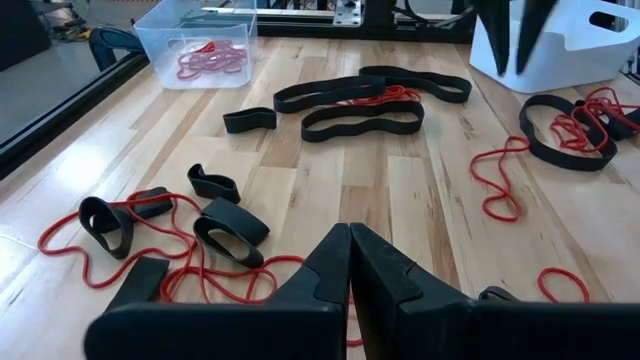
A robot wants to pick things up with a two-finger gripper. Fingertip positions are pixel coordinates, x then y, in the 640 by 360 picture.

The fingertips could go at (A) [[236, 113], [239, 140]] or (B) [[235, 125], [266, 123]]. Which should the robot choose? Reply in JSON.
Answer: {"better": "A", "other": "too_narrow"}

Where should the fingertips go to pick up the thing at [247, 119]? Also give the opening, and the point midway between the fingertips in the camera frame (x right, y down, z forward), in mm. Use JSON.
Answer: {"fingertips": [[212, 127], [289, 121]], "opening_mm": 85, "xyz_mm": [-80, -66, 365]}

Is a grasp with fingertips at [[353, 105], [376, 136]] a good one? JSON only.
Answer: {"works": true}

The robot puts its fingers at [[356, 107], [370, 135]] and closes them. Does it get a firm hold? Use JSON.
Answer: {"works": true}

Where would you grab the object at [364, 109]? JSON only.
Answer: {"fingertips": [[343, 103], [382, 139]]}

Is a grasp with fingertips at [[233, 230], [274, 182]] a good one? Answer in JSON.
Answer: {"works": false, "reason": "finger_hits_object"}

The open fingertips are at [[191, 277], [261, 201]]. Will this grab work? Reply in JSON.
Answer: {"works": true}

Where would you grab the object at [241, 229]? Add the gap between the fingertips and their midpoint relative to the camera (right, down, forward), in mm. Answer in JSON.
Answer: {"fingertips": [[202, 268], [259, 211]], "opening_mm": 63, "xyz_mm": [-67, 42, 246]}

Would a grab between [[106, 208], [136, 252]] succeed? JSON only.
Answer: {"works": true}

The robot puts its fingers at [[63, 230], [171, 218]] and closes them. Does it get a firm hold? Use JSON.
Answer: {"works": true}

